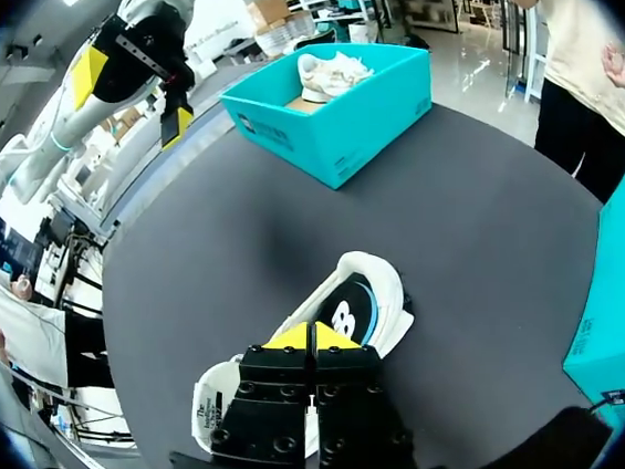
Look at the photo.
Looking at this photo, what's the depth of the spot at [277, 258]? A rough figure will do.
33 cm, roughly.
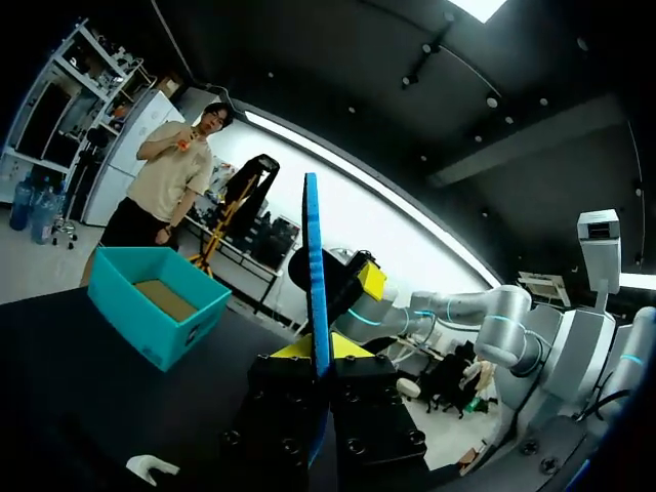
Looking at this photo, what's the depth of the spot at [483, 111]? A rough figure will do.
146 cm, roughly.
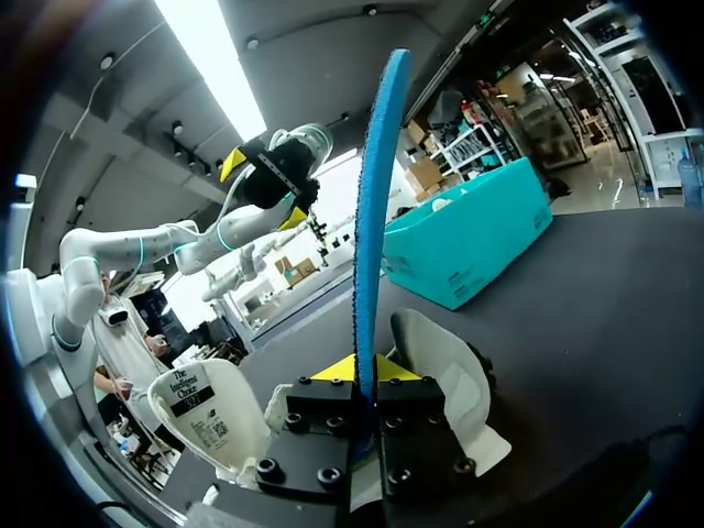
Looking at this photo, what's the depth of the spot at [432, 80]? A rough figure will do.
292 cm, roughly.
